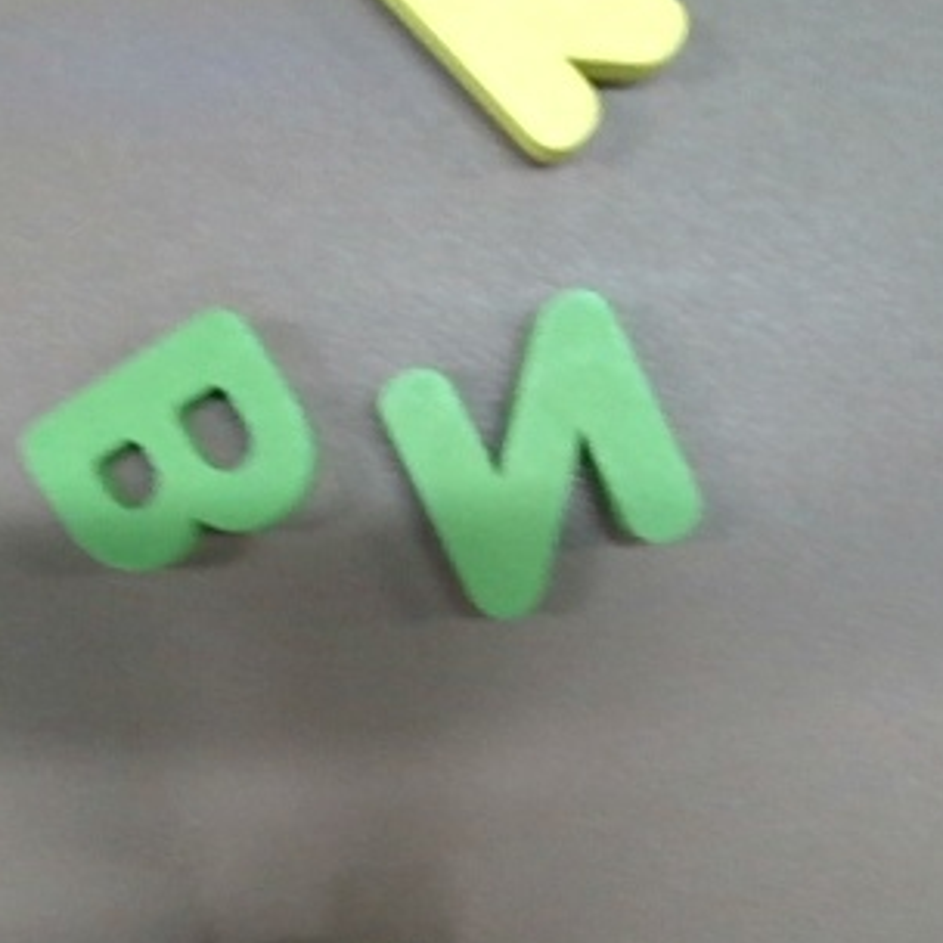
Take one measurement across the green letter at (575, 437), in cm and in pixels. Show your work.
Actual size ≈ 2.9 cm
Edges: (429, 511), (656, 398)
Apparent size = sqrt((656 - 429)^2 + (511 - 398)^2) = 254 px
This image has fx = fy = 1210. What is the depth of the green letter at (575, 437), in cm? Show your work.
Distance = focal length * actual size / apparent size = 1210 * 2.9 / 254 = 13.8 cm
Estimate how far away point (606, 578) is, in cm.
14.9
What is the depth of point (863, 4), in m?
0.14
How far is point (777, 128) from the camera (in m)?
0.14
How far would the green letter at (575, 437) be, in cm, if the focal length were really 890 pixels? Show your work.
Distance = focal length * actual size / apparent size = 890 * 2.9 / 254 = 10.2 cm
